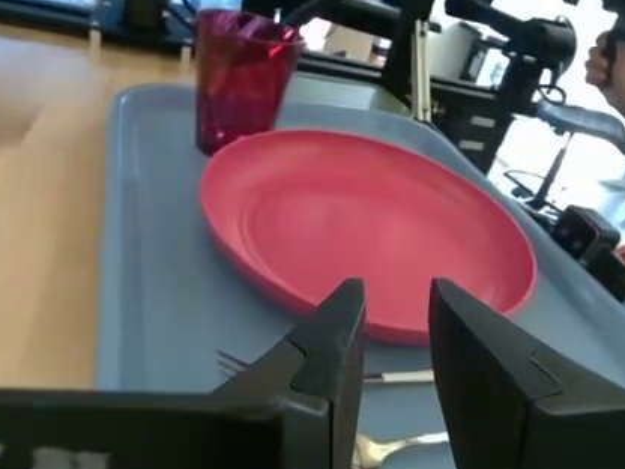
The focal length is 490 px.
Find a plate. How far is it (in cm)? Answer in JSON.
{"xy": [368, 232], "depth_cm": 38.2}
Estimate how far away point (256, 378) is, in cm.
6.3
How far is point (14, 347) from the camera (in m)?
0.22
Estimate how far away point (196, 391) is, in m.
0.23
